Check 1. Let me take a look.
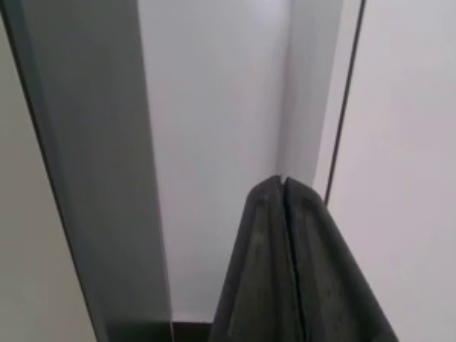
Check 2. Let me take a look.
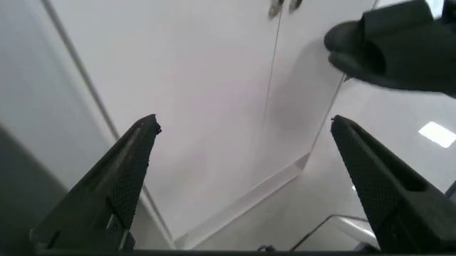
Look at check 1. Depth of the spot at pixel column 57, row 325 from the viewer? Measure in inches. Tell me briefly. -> I'd estimate 16.4 inches.
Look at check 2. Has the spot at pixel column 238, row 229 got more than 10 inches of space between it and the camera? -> Yes
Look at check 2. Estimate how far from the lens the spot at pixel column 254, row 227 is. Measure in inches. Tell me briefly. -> The depth is 26.9 inches.
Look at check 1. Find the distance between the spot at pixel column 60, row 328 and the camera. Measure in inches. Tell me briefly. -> That's 16.4 inches.
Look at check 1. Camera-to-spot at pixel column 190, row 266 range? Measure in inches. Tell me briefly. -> 28.7 inches or so.
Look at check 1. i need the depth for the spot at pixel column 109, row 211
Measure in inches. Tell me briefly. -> Maybe 16.8 inches.
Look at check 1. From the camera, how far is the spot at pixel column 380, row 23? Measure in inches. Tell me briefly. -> It's about 9.5 inches away.
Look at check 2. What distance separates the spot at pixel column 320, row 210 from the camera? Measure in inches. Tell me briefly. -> Estimated at 28.5 inches.
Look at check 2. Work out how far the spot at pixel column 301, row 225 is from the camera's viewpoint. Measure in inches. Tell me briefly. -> Looks like 27.3 inches.
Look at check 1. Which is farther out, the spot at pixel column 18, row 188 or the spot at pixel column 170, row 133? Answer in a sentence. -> The spot at pixel column 170, row 133 is the more distant one.
